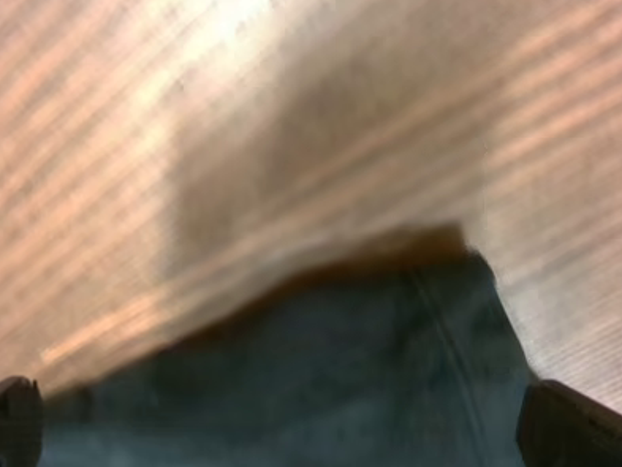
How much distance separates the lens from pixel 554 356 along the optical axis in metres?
0.196

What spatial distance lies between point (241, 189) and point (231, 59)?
4.3cm

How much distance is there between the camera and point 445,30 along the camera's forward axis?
0.158 meters

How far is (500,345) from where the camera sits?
0.189 meters

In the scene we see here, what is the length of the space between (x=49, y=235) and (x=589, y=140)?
0.188m

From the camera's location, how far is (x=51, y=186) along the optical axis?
176mm

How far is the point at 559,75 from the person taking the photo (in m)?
0.162

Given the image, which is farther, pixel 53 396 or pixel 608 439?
pixel 53 396

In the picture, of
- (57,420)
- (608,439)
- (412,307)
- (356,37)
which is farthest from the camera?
(57,420)

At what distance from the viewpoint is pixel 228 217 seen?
17.9 cm

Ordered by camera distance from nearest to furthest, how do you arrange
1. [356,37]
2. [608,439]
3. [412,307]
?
[608,439] < [356,37] < [412,307]

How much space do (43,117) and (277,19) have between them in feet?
0.282

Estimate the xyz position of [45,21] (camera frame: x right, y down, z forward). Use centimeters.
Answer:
(-8.6, -6.9, 15.8)

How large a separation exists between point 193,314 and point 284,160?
68 millimetres

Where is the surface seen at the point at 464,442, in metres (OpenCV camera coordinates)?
(0.058, 0.079, 0.200)

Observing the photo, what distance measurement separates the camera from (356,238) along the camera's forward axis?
18.1cm

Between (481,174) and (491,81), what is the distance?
0.099ft

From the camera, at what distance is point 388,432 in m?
0.202

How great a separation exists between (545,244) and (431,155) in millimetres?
51

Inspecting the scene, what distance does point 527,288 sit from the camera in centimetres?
18.7

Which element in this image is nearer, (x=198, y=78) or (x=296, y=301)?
(x=198, y=78)

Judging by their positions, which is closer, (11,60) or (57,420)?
(11,60)

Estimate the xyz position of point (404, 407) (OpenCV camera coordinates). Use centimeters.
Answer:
(3.5, 6.6, 19.9)
